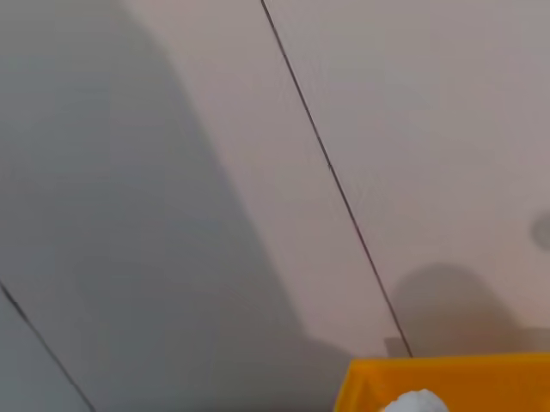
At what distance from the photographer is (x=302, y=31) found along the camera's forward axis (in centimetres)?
33.2

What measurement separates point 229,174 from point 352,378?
6.80 inches

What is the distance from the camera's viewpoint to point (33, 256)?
1.684 feet

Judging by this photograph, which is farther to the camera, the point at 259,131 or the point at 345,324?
the point at 345,324

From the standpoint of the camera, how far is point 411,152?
0.346 metres

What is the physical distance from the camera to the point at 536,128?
31.4 centimetres

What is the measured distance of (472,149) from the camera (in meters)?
0.332

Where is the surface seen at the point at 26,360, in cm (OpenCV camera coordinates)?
(-29.2, 17.6, 60.3)

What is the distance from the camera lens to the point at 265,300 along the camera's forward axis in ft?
1.478

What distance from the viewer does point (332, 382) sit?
18.59 inches

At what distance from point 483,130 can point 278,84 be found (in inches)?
5.35

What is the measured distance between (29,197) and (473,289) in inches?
15.21

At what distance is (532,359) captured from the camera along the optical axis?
308 mm

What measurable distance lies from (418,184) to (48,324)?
1.376ft

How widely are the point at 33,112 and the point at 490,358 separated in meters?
0.387

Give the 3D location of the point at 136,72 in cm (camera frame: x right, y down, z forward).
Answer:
(-10.6, -9.9, 38.4)

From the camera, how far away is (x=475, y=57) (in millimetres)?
307

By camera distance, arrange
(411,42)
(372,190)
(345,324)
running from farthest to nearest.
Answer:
(345,324) > (372,190) > (411,42)

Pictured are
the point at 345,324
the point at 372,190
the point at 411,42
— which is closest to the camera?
the point at 411,42

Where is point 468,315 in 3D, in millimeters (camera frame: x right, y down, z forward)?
(141, 81, 393)

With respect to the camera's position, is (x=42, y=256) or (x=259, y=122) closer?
(x=259, y=122)

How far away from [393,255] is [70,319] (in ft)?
1.142

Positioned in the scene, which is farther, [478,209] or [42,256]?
[42,256]
